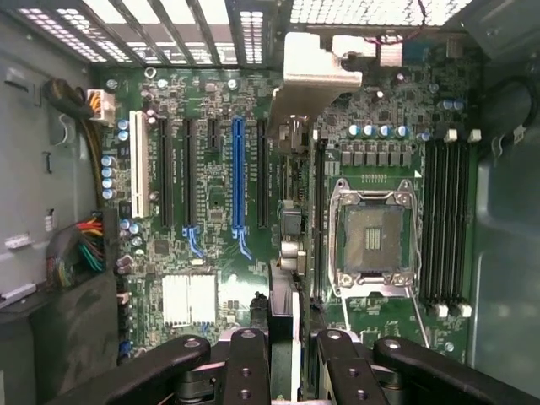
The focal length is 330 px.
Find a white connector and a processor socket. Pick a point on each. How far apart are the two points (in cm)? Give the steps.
White connector: at (137, 173), depth ≈ 27.0 cm
Processor socket: at (371, 237), depth ≈ 28.8 cm
Gap in the image plane ≈ 20.4 cm
Depth gap = 28.8 − 27.0 = 1.8 cm
Distance = √(gap in the image plane² + depth gap²) = √(20.4² + 1.8²) = 20.5 cm
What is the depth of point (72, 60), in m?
0.247
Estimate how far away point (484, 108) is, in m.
0.277
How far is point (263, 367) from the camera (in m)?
0.088
